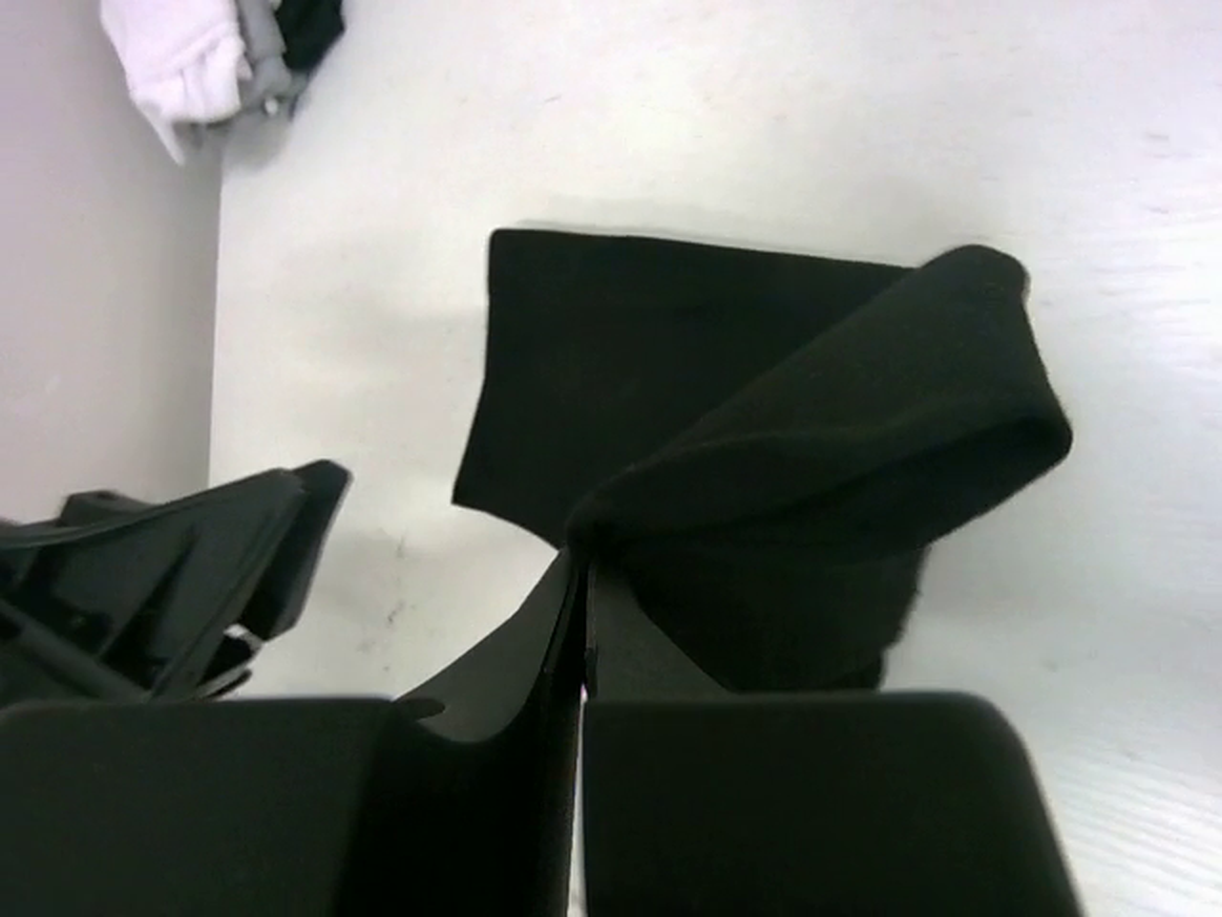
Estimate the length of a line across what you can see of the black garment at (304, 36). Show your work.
True span ≈ 3.9 cm
Endpoints: (283, 36), (340, 36)
Apparent span = 340 − 283 = 57 px
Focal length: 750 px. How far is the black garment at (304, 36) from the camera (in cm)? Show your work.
Distance = focal length × true span ÷ apparent span = 750 × 3.9 ÷ 57 = 51.3 cm
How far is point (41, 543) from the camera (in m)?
0.23
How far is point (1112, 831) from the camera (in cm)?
24.6
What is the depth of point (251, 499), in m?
0.24
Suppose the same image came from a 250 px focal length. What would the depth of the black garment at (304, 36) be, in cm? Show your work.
Distance = focal length × true span ÷ apparent span = 250 × 3.9 ÷ 57 = 17.1 cm
